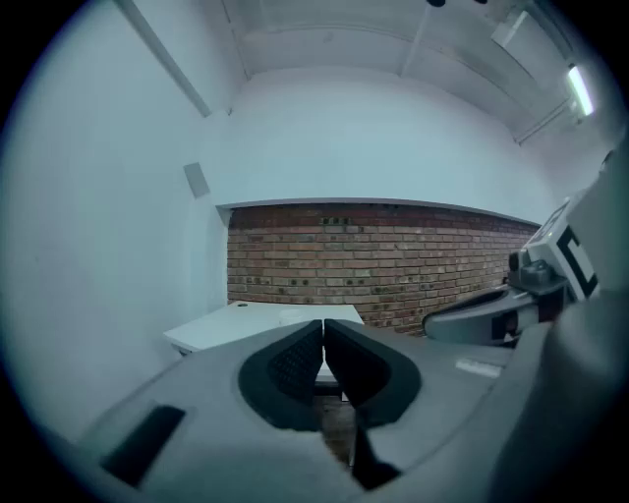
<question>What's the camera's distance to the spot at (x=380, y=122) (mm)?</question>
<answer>Roughly 831 millimetres.</answer>
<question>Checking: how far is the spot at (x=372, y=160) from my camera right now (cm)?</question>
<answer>That's 82.3 centimetres.</answer>
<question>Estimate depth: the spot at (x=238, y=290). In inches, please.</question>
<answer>37.5 inches.</answer>
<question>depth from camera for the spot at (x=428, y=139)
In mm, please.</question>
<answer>Looks like 815 millimetres.</answer>
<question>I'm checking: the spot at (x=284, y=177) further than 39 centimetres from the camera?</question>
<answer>Yes.</answer>
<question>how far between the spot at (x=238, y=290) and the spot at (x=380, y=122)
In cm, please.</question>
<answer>It's about 159.2 centimetres.</answer>
